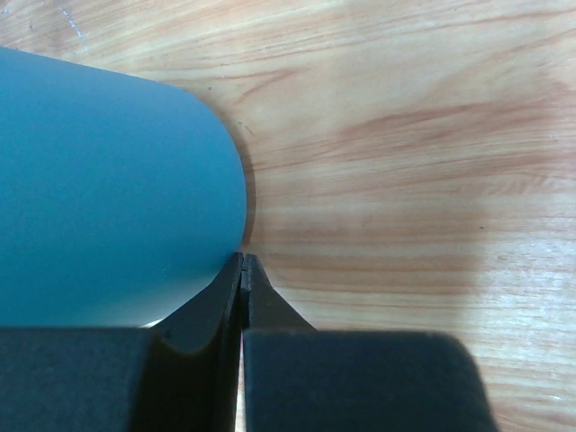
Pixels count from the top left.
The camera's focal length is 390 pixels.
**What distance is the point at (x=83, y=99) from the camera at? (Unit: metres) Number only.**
0.101

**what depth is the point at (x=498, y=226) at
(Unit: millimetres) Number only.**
121

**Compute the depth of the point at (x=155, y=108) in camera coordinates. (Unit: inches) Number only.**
4.9

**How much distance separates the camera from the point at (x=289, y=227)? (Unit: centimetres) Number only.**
15.0

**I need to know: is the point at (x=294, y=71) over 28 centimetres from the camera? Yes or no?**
No.

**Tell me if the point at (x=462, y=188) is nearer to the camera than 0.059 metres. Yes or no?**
No.

